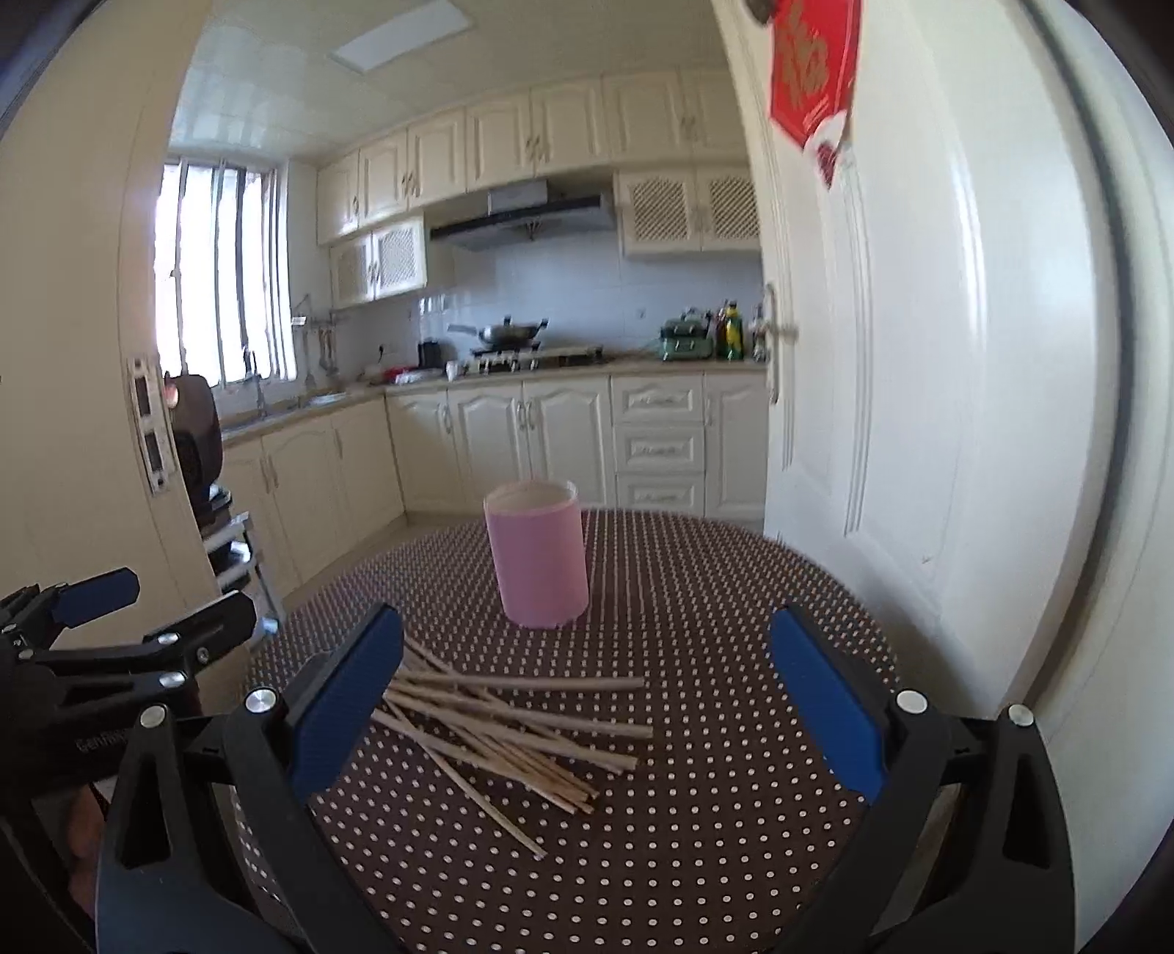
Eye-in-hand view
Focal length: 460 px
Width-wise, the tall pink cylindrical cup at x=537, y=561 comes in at 76 millimetres.
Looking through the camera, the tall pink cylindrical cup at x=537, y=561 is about 352 millimetres away.
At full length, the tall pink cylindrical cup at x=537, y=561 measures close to 131 millimetres.
